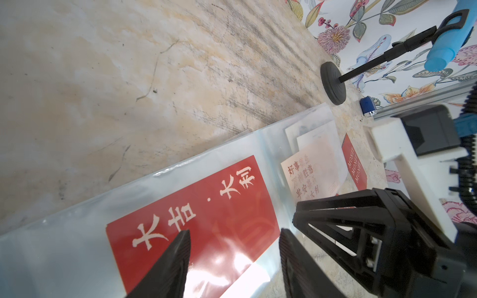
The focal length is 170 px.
Do I correct left or right to get aligned with the red-and-white card at (x=222, y=207)?
Answer: left
In the direction the gripper is pointing, how far off is the red-and-white card at (x=222, y=207)? Measure in cm. Digits only.
Answer: 5.2
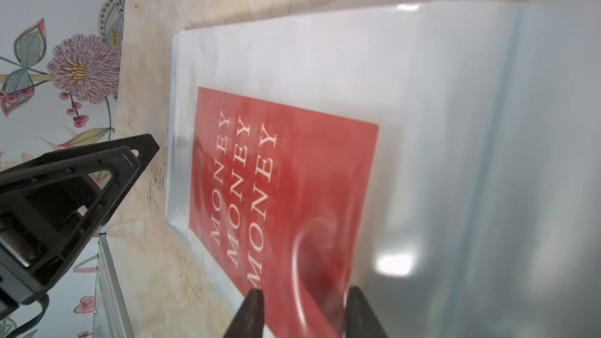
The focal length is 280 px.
Do I correct left or right to get aligned with the red card?
Answer: left
In the direction the gripper is pointing, how far off is the red card? Measure in cm. Digits only.
Answer: 4.0
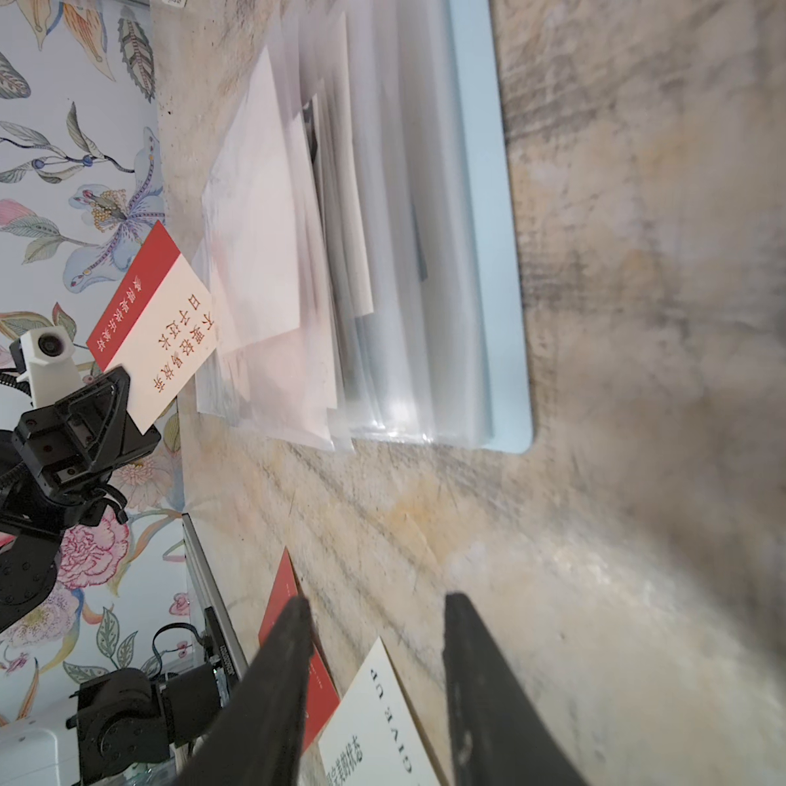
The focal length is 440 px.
Do I correct left or right to get aligned with the red card at (x=321, y=694)?
Answer: left
In the direction the gripper is pointing, how far off is the red card at (x=321, y=694)? Measure in cm. Digits only.
Answer: 9.5
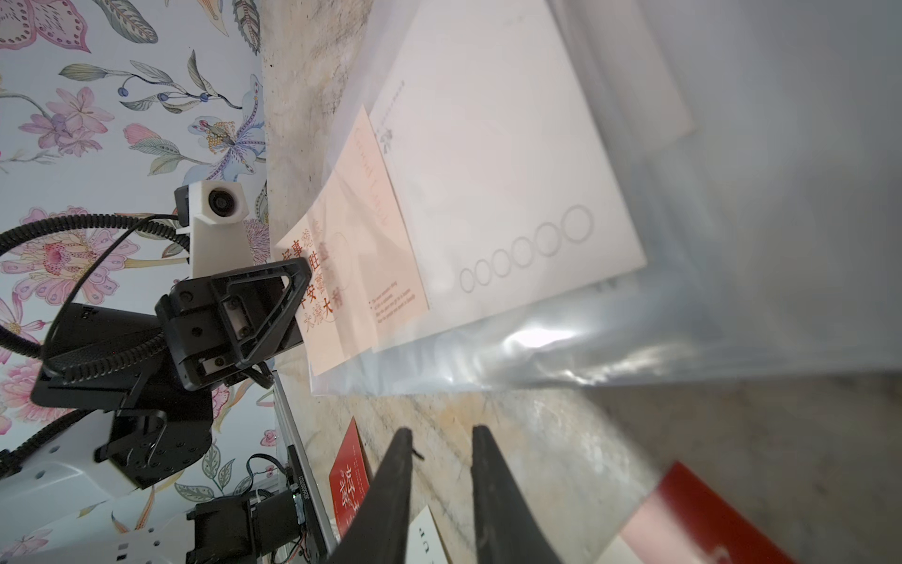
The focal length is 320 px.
Do I correct left or right to get aligned with the red card at (x=349, y=482)?
Answer: left
In the direction the gripper is pointing, how far off is the white card at (x=518, y=222)? Measure in cm. Digits only.
Answer: 2.7
